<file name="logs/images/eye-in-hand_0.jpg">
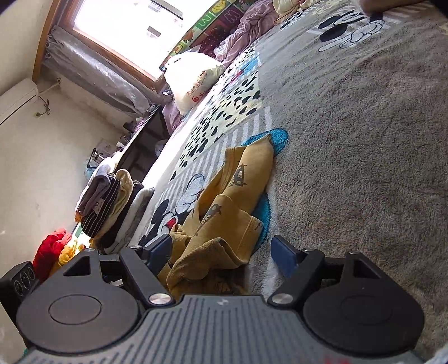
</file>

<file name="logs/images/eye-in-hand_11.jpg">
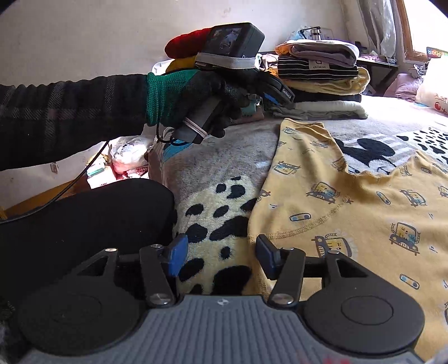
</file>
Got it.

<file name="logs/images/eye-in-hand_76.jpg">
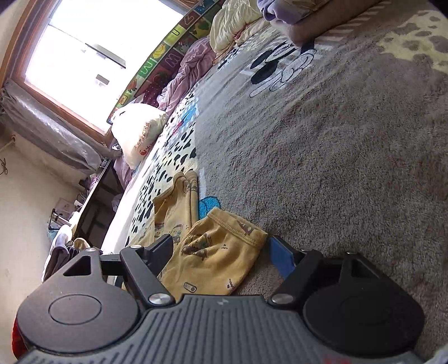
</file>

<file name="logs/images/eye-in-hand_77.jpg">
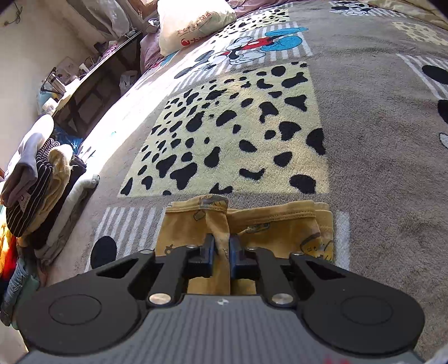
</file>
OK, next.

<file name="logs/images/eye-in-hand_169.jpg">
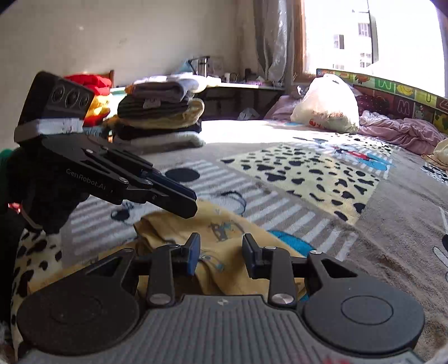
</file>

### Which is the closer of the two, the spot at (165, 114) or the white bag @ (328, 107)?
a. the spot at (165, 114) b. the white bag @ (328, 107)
a.

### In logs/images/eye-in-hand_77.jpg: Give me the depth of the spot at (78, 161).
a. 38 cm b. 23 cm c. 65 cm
a.

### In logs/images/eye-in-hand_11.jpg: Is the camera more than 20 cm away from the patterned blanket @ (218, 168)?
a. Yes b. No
a.

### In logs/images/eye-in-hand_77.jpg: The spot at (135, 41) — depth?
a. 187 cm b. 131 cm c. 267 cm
b.

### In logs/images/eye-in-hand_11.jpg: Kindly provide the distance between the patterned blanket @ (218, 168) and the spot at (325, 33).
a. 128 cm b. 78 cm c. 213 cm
c.

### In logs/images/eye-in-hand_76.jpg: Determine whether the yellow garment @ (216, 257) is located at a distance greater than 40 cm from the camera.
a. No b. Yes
a.

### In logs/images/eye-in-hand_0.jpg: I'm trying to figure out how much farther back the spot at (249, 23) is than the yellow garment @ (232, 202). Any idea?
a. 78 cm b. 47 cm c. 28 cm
a.

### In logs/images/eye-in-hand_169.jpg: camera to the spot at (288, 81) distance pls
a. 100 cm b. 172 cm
b.

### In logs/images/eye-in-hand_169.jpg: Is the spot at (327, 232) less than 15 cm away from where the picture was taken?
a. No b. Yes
a.

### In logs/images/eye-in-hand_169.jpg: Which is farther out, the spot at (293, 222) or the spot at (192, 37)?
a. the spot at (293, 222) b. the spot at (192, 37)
b.

